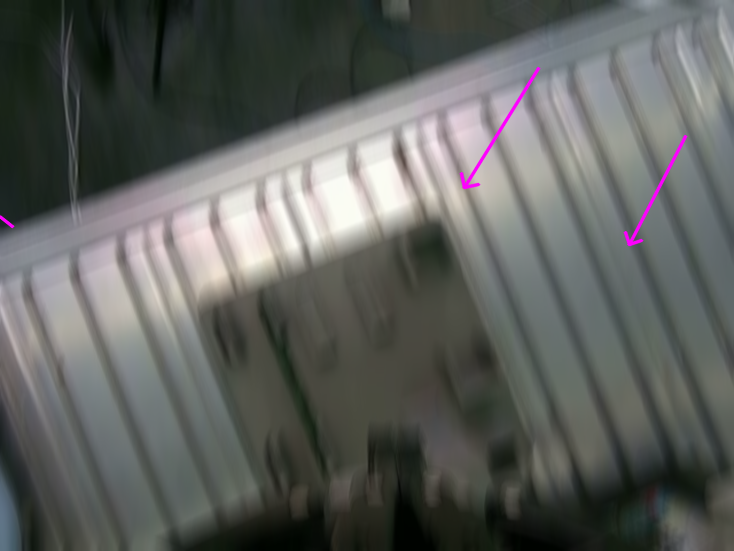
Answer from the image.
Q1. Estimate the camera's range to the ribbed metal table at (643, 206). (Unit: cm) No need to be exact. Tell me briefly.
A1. Approximately 38 cm.

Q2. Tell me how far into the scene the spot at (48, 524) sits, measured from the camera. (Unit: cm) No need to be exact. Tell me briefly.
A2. It's about 35 cm away.

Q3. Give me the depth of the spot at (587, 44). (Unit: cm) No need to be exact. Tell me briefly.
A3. It's roughly 38 cm from the lens.

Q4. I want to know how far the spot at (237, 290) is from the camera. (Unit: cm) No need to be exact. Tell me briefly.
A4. It's roughly 36 cm from the lens.

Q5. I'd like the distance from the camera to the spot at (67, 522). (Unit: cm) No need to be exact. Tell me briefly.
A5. Around 35 cm.

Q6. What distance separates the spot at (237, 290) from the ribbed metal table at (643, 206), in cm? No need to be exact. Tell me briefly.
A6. Around 34 cm.

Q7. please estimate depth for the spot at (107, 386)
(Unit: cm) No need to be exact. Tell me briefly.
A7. It's roughly 36 cm from the lens.

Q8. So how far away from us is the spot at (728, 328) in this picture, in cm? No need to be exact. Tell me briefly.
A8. About 38 cm from the camera.

